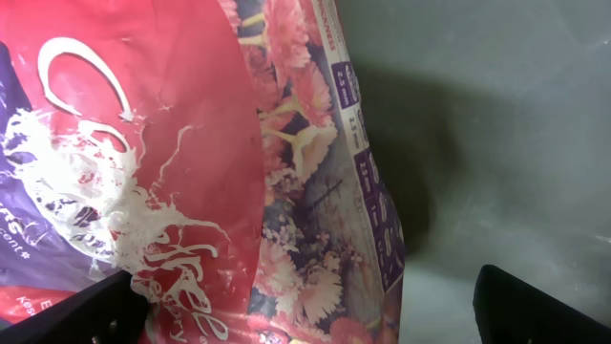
<question>Ranking pixel 417,49 and pixel 268,42 by distance from the camera, which comes out farther? Return JSON.</question>
<answer>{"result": "pixel 417,49"}</answer>
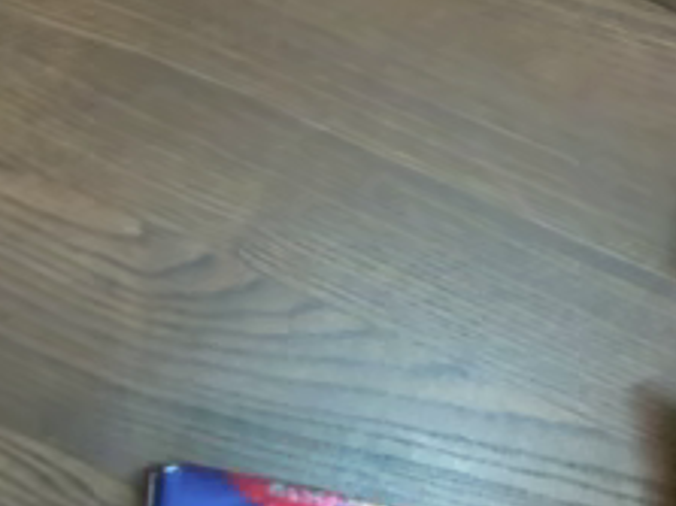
<question>Ranking pixel 68,480 and pixel 438,122 by distance from the camera, which comes out farther? Return JSON.</question>
<answer>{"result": "pixel 438,122"}</answer>
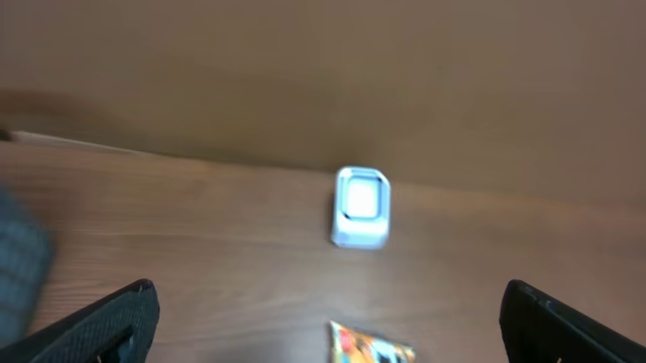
<question>Ranking pixel 284,298 and pixel 454,219 by distance from the camera, which comes out farther? Return JSON.</question>
<answer>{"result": "pixel 454,219"}</answer>
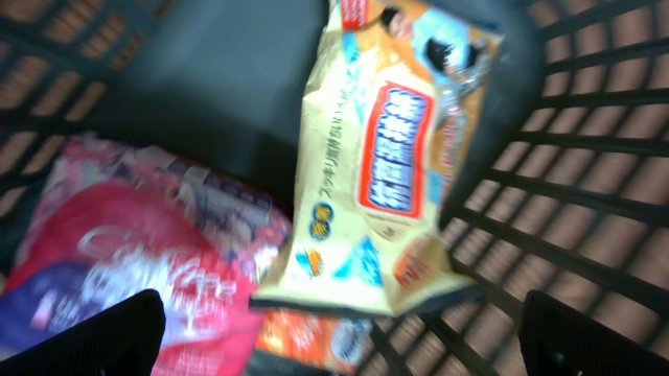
<question>Ranking pixel 418,239 and pixel 204,184 by distance from the camera, which comes out farther? Return JSON.</question>
<answer>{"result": "pixel 418,239"}</answer>
